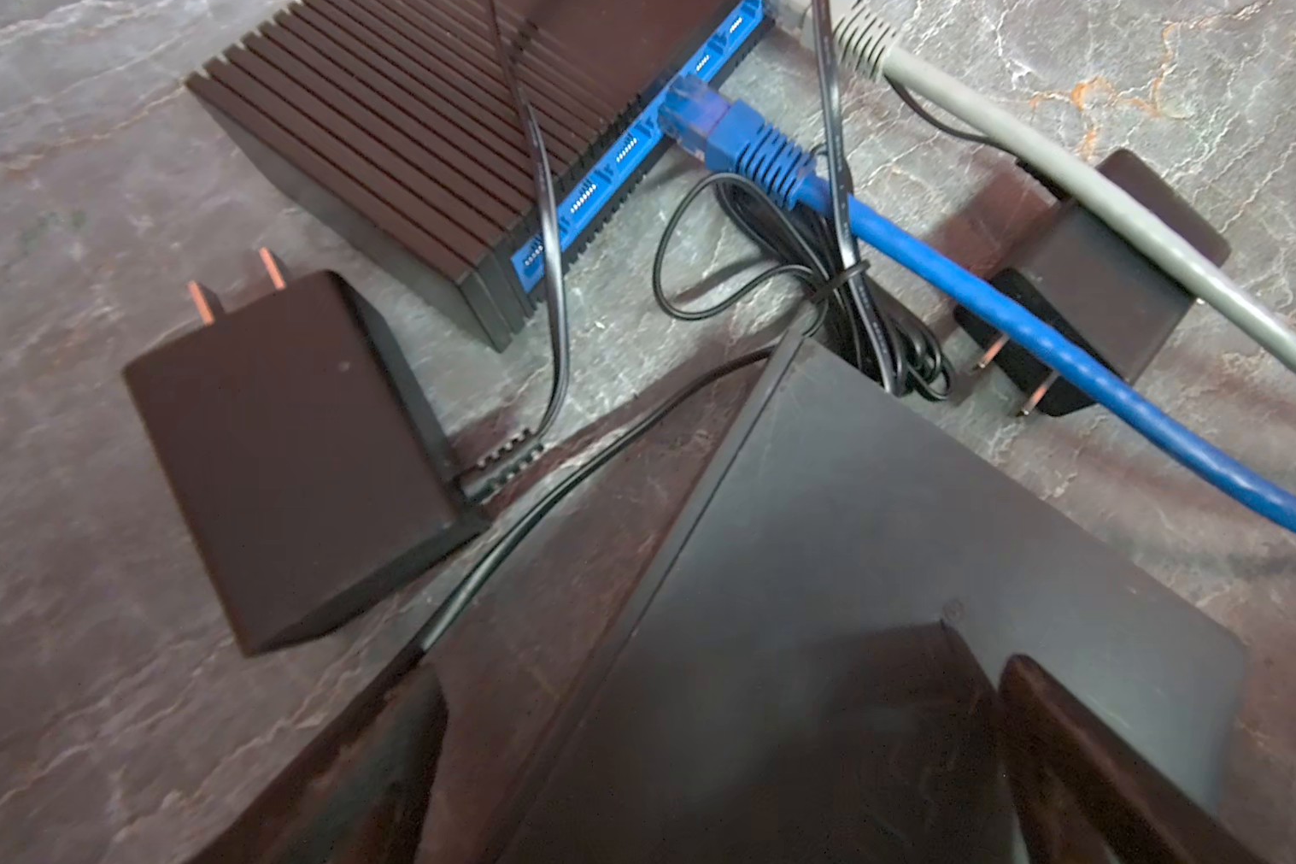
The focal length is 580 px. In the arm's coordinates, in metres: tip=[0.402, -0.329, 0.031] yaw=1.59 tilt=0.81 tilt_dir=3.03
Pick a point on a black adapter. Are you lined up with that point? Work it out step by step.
Black adapter: pixel (282, 402)
Spot straight below the gripper: (712, 698)
Error right in the picture ~ -0.071 m
Error up in the picture ~ 0.043 m
Picture right, in the arm's axes = (cos(yaw), sin(yaw)) = (cos(1.59), sin(1.59)) = (-0.019, 1.000)
Picture up, in the arm's axes = (-sin(yaw), cos(yaw)) = (-1.000, -0.019)
Move = error right * picture right + error up * picture up = -0.071 * (-0.019, 1.000) + 0.043 * (-1.000, -0.019) = (-0.042, -0.072) m
Goal = tip + move = (0.402, -0.329) + (-0.042, -0.072) = (0.360, -0.401) m
Distance to move = sqrt((-0.042)**2 + (-0.072)**2) = 0.083 m
Lined up (within 0.02 m)? 0.083 >= 0.02, so no
